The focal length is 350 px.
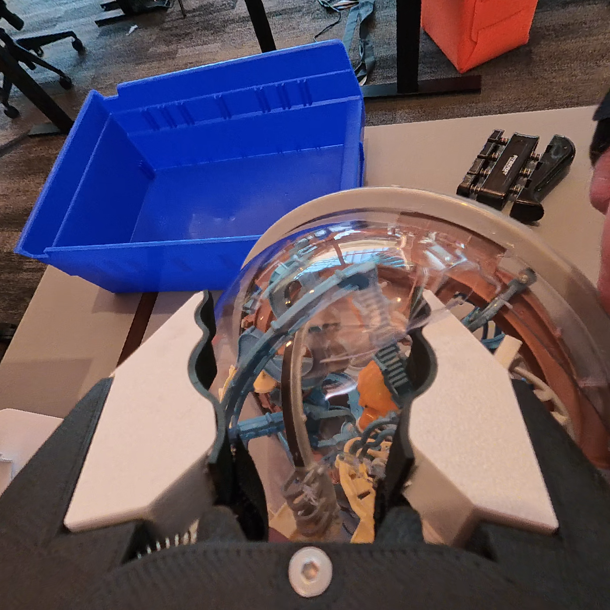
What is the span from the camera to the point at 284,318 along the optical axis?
12.6 cm

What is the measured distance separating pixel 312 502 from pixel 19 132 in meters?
2.904

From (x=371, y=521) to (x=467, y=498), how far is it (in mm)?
60

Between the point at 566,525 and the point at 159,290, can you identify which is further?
the point at 159,290

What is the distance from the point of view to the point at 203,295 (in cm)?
12.5

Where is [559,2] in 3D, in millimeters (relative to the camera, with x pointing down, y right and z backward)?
(-1255, 1067, -1535)

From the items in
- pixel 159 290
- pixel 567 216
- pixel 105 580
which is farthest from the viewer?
pixel 159 290

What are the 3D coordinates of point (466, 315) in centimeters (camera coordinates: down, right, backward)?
(0.5, 5.8, -12.6)

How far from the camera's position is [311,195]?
0.399 m

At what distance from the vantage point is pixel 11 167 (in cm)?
207.5

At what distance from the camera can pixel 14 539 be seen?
5.5 cm

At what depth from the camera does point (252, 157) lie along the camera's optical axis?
1.478 feet

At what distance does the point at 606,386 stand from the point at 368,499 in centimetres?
8.5

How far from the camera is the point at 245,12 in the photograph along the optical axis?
2158 mm

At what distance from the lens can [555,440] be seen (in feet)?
0.228

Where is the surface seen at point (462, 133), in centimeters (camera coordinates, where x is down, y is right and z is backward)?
(-18.1, 16.9, -38.5)

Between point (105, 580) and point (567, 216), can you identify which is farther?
point (567, 216)

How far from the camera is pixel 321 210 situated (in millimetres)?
151

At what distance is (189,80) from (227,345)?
0.359m

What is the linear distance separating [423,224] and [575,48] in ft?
6.188

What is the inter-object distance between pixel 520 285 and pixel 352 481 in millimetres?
90

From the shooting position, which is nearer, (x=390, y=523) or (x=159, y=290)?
(x=390, y=523)

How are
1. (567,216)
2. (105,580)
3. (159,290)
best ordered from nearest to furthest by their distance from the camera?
(105,580)
(567,216)
(159,290)
